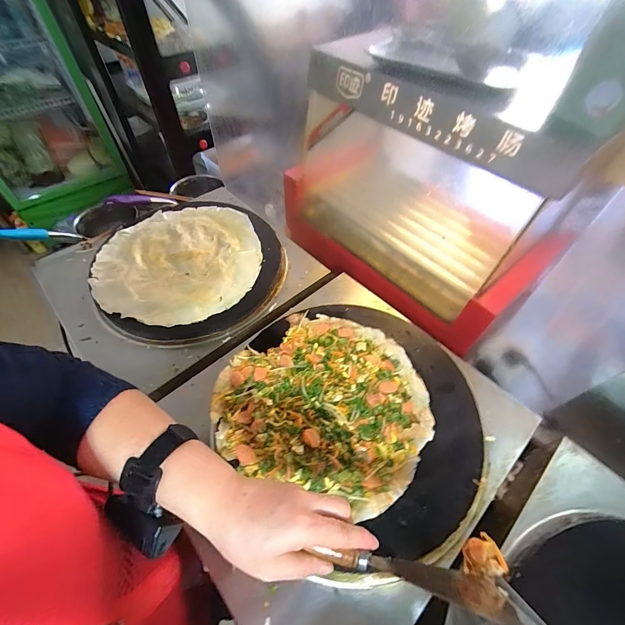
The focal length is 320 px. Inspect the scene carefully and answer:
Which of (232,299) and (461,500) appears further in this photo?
(232,299)

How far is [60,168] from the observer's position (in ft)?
5.33

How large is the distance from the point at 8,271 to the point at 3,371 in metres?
2.10

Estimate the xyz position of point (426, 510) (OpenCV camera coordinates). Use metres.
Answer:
(0.147, 0.256, 0.410)

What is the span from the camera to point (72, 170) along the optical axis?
1.67 meters

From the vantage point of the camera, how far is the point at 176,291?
2.015 feet

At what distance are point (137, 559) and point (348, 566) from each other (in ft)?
0.69

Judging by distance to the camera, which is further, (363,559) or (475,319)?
(475,319)

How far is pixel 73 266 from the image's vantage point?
0.68m

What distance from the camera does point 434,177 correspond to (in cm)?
84.8

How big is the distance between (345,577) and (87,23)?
1899 mm

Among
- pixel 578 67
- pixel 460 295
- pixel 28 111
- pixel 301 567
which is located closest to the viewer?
pixel 301 567

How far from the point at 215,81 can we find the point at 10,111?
863 mm

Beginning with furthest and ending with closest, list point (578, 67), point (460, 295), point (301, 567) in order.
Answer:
point (460, 295), point (578, 67), point (301, 567)

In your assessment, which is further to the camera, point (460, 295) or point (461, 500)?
point (460, 295)

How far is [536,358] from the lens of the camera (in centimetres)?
70.2

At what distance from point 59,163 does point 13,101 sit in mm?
358

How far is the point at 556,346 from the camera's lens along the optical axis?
27.91 inches

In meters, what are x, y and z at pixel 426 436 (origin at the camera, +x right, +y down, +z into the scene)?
(0.163, 0.177, 0.452)

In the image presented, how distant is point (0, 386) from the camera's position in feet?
0.80

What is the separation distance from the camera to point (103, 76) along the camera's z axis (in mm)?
1404

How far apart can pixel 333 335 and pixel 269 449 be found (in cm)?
21.3

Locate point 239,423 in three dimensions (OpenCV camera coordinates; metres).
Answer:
(-0.107, 0.162, 0.462)
